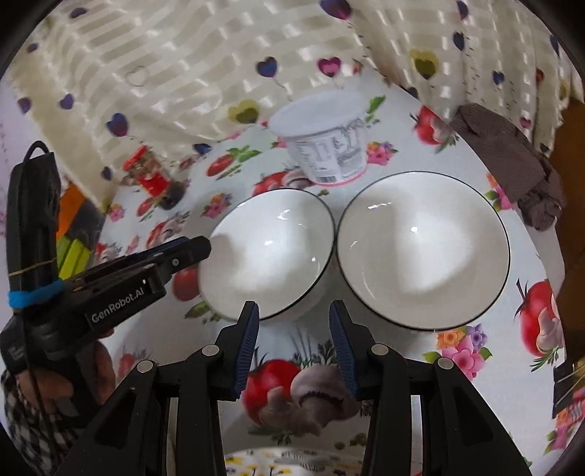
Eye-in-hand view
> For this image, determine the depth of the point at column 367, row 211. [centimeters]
around 16.0 centimeters
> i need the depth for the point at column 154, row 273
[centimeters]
around 10.4 centimeters
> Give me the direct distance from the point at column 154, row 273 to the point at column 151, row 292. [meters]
around 0.010 meters
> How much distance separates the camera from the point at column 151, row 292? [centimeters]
around 10.0 centimeters
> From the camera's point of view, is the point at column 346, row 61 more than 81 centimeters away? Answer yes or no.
no
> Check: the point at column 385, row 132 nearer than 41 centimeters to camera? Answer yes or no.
yes
